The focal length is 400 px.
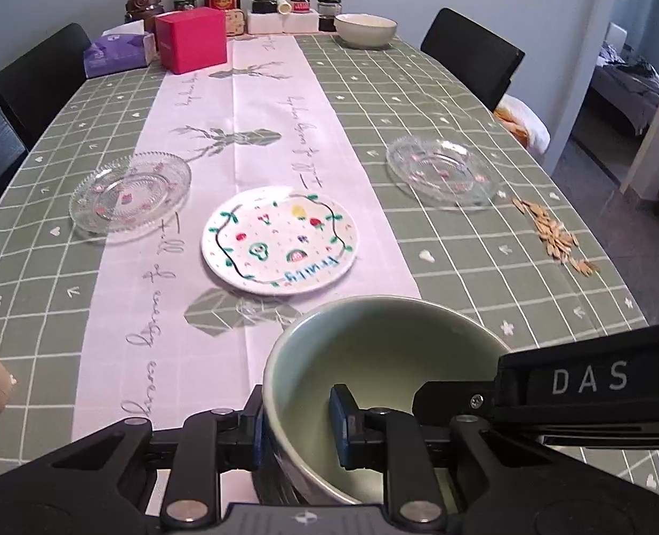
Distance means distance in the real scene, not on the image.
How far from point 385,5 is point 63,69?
2.880 feet

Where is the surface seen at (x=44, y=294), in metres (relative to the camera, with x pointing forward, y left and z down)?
(0.312, 0.274, 0.021)

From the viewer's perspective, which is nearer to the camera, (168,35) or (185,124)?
(185,124)

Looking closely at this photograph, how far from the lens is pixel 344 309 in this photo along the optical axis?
0.504 feet

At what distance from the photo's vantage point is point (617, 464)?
245mm

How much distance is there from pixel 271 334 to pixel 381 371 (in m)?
0.16

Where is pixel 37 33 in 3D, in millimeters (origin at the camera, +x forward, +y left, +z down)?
(774, 830, -719)

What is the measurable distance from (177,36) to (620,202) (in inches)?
96.46

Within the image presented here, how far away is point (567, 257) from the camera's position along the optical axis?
409mm

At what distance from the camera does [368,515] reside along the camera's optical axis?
0.189 feet

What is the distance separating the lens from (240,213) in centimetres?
39.5

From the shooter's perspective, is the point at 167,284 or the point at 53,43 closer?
the point at 167,284

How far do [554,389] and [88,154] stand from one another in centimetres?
59.6

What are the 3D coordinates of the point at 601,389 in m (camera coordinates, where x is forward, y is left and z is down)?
(0.069, -0.060, 0.025)

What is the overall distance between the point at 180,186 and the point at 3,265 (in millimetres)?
230

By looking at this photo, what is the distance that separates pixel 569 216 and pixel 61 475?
0.58 m

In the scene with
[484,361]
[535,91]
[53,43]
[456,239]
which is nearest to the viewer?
[484,361]

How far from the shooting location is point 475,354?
0.15 metres

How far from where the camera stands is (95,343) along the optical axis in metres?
0.28

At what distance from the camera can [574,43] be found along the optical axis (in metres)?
1.11

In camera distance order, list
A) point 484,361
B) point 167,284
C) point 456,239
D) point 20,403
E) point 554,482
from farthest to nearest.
point 456,239
point 167,284
point 20,403
point 484,361
point 554,482

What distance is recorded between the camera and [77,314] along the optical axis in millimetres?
303

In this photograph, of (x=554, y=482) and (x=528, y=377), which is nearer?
(x=554, y=482)
